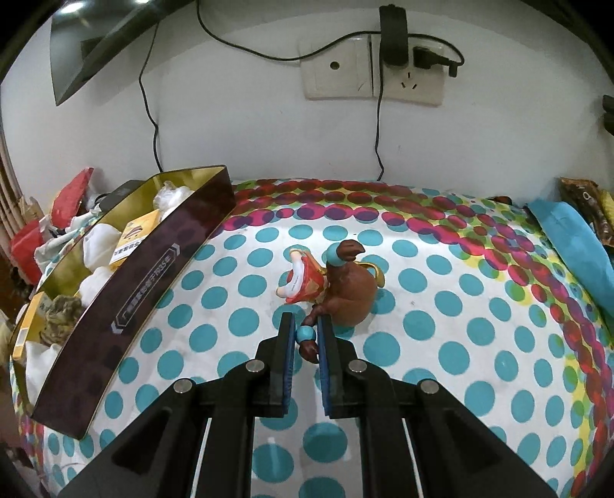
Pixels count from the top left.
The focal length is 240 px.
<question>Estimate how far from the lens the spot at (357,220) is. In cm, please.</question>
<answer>24.1cm</answer>
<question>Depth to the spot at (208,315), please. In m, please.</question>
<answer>0.173m</answer>
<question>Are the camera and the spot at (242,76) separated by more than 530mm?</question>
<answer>no</answer>
